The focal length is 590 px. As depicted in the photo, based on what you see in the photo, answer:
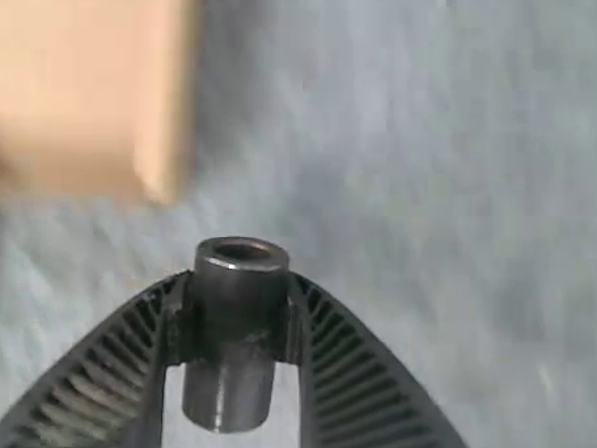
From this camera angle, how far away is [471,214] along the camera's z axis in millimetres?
168

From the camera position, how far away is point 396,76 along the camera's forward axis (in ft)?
0.551

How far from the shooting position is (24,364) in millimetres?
161

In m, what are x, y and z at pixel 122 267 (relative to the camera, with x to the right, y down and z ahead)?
(-0.049, 0.012, 0.163)

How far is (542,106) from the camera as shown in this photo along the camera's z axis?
17.1 centimetres

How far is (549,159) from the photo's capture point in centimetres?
17.0

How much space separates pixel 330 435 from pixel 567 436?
0.109 metres

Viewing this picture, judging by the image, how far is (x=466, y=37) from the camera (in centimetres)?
16.9

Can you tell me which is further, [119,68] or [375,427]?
[119,68]

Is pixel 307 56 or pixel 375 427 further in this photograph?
pixel 307 56

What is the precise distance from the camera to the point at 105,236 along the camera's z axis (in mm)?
164

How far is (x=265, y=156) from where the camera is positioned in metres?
0.166

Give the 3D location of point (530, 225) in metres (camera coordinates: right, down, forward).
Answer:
(0.065, 0.000, 0.169)

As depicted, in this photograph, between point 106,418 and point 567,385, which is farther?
point 567,385

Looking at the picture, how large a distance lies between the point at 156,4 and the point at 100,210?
6.1 centimetres

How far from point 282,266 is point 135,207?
0.071 meters

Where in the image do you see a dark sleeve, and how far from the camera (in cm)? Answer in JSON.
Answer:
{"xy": [233, 334], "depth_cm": 10.9}

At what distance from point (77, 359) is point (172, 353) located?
19 millimetres
